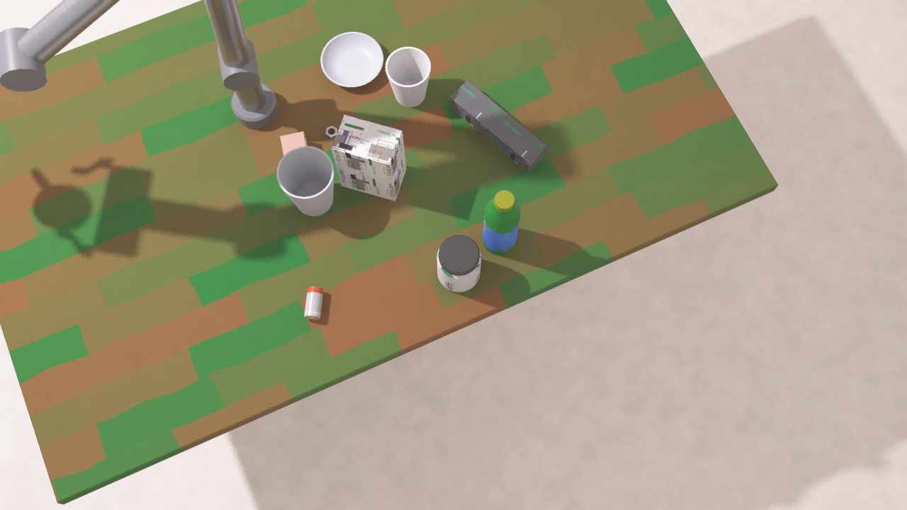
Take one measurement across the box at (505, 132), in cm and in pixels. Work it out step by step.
True size ~ 18.9 cm
Opposite edges: (456, 91), (538, 160)
Size in pixels = sqrt((538 - 456)**2 + (160 - 91)**2) = 107 px
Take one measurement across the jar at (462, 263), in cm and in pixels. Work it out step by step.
True size ~ 6.7 cm
Opposite edges: (437, 263), (480, 263)
Size in pixels = 480 - 437 = 43 px
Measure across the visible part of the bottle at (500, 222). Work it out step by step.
True size ~ 5.4 cm
Opposite edges: (484, 220), (518, 225)
Size in pixels = sqrt((518 - 484)**2 + (225 - 220)**2) = 34 px
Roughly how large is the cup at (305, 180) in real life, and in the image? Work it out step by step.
True size ~ 11.2 cm
Opposite edges: (305, 146), (305, 214)
Size in pixels = 214 - 146 = 68 px
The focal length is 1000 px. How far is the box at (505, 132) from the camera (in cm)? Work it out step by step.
Depth = focal length * true size / size in pixels = 1000 * 18.9 / 107 = 176.6 cm
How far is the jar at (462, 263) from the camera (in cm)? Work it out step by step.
Depth = focal length * true size / size in pixels = 1000 * 6.7 / 43 = 155.8 cm
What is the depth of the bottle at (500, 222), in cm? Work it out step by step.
Depth = focal length * true size / size in pixels = 1000 * 5.4 / 34 = 158.8 cm
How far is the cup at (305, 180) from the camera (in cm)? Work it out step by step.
Depth = focal length * true size / size in pixels = 1000 * 11.2 / 68 = 164.7 cm
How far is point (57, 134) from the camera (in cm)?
173.2
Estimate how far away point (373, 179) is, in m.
1.629
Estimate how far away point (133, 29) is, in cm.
180.0
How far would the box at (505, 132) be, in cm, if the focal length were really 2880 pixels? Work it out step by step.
Depth = focal length * true size / size in pixels = 2880 * 18.9 / 107 = 508.7 cm
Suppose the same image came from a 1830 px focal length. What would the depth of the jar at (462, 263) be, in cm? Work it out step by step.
Depth = focal length * true size / size in pixels = 1830 * 6.7 / 43 = 285.1 cm
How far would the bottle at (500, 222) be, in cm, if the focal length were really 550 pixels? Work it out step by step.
Depth = focal length * true size / size in pixels = 550 * 5.4 / 34 = 87.4 cm
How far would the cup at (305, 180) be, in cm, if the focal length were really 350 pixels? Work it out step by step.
Depth = focal length * true size / size in pixels = 350 * 11.2 / 68 = 57.6 cm
